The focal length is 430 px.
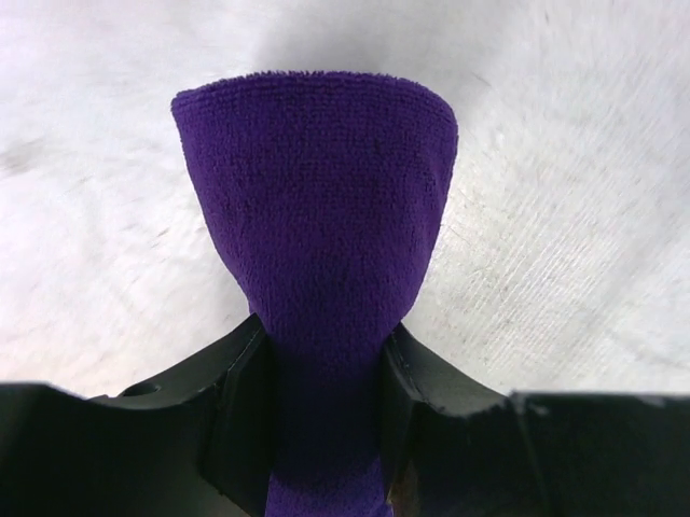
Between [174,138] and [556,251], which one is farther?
[556,251]

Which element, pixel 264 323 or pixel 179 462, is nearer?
pixel 179 462

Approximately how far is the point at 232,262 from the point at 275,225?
1.9cm

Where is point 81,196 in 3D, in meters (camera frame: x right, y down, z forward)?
(-0.117, -0.030, 0.189)

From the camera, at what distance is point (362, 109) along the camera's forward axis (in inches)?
3.67

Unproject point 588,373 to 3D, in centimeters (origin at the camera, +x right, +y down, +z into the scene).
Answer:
(14.5, 6.5, 24.8)

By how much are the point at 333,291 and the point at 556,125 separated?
0.511ft

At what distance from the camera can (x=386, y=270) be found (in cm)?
10.4

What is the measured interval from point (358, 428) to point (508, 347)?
0.500 feet

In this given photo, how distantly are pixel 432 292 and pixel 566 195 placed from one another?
8.1 centimetres

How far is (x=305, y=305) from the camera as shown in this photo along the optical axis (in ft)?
0.337

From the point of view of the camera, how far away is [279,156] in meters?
0.094

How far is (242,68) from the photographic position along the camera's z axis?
176 mm

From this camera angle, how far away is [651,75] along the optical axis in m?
0.192

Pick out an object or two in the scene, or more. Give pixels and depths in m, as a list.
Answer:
- purple roll (325,215): 0.097 m

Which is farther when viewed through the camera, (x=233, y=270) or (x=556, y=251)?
(x=556, y=251)

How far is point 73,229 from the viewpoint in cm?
19.3

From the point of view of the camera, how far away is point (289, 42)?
17.5 cm
